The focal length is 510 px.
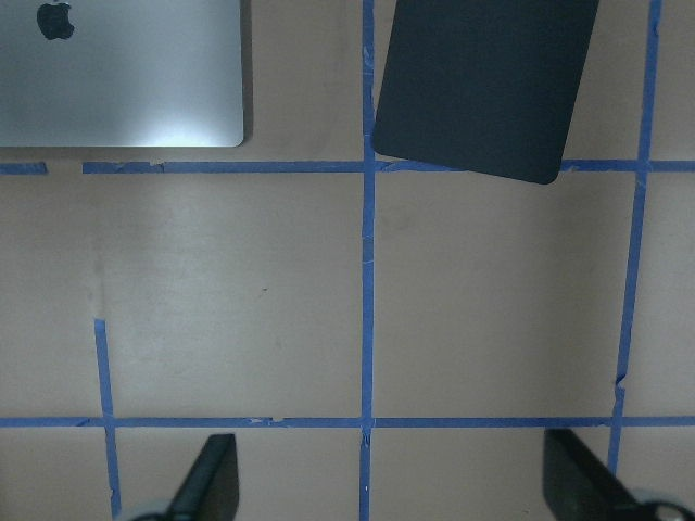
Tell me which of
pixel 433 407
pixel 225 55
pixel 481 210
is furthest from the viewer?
pixel 433 407

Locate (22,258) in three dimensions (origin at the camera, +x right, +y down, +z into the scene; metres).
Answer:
(-0.298, -0.002, 0.458)

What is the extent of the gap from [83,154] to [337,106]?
22.7 centimetres

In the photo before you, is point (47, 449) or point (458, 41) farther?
point (47, 449)

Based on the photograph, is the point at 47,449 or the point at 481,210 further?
the point at 47,449

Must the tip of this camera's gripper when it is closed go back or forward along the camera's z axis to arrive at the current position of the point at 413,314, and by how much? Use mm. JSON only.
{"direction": "forward", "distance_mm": 304}

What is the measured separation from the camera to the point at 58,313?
46.6 centimetres

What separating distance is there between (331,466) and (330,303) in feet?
0.54

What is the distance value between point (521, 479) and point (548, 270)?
20.8 centimetres

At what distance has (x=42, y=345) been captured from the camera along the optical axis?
471 mm

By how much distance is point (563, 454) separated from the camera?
13.1 centimetres

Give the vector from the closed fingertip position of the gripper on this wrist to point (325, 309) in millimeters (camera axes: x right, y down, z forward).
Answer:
(-34, -12, 304)

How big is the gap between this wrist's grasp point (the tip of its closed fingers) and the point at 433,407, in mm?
337

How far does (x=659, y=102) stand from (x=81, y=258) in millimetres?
527

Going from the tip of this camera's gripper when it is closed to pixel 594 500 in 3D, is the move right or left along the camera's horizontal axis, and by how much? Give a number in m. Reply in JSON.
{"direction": "right", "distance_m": 0.044}

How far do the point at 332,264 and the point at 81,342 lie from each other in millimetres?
246

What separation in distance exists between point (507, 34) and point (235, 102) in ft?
0.77

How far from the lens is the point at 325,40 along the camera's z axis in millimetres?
423

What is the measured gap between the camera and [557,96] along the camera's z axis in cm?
42.9

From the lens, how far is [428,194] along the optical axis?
17.56 inches

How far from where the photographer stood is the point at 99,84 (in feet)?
1.39

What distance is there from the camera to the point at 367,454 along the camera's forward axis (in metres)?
0.49

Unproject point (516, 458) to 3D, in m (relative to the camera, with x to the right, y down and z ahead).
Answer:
(0.161, 0.192, 0.489)

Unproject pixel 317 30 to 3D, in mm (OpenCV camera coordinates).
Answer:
(-27, -192, 422)

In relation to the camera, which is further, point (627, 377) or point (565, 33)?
point (627, 377)

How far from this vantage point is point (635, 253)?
453 millimetres

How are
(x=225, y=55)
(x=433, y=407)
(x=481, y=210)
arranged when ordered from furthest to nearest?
(x=433, y=407), (x=481, y=210), (x=225, y=55)
